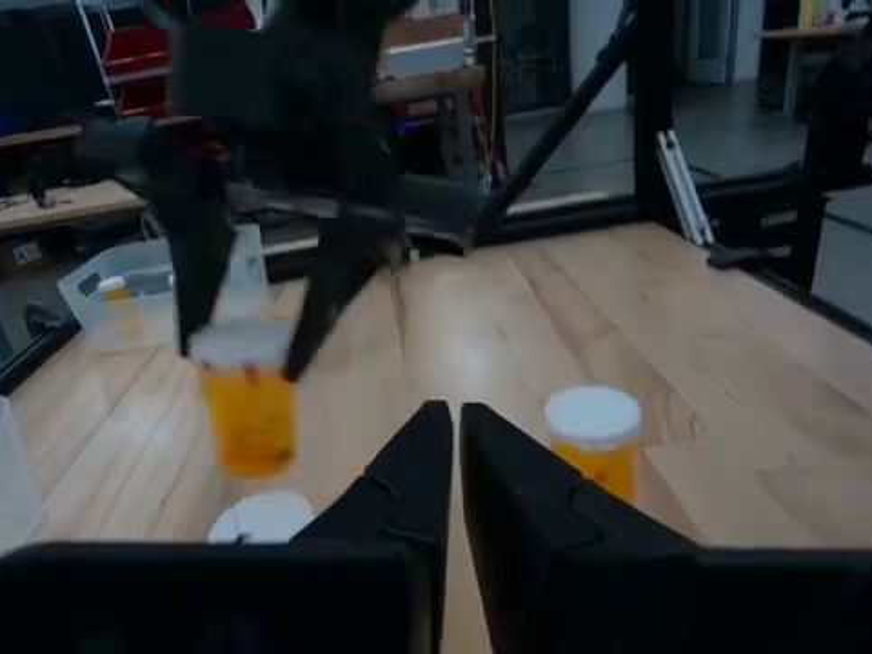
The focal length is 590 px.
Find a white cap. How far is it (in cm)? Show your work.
Location: (593, 411)
Endpoints: (547, 417), (642, 417)
Apparent size = 642 − 547 = 95 px
True size ≈ 4.4 cm
Depth = focal length × true size / apparent size = 590 × 4.4 / 95 = 27.3 cm
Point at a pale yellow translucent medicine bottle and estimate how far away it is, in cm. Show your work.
Location: (242, 346)
Endpoints: (238, 320), (251, 477)
Apparent size = √((251 − 238)² + (477 − 320)²) = 158 px
True size ≈ 7.4 cm
Depth = focal length × true size / apparent size = 590 × 7.4 / 158 = 27.6 cm
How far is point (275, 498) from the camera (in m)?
0.27
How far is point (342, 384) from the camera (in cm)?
48.3
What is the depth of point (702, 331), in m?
0.47
